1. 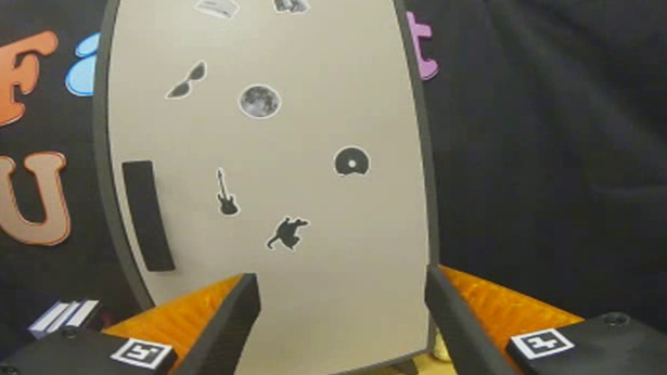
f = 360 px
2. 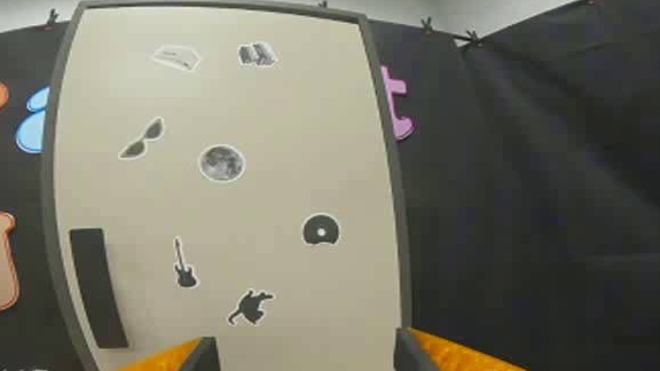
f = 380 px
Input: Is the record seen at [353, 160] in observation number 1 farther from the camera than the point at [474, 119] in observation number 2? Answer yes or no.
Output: no
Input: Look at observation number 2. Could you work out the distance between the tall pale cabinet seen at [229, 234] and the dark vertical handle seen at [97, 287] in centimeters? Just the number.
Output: 13.7
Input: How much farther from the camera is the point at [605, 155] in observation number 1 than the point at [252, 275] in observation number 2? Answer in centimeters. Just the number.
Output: 57.9
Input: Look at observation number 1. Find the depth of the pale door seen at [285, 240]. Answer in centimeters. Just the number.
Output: 37.7
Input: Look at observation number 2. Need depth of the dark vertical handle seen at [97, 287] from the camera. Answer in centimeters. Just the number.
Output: 26.5
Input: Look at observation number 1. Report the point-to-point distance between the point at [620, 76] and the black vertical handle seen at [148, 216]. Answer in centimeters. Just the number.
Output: 131.7
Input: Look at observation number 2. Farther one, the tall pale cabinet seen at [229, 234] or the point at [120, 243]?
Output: tall pale cabinet seen at [229, 234]
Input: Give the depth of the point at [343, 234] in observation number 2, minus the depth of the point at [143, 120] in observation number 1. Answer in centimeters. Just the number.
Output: 7.6
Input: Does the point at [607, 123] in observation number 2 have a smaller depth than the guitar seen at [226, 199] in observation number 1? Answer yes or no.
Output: no
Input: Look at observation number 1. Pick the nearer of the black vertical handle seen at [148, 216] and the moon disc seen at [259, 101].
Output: black vertical handle
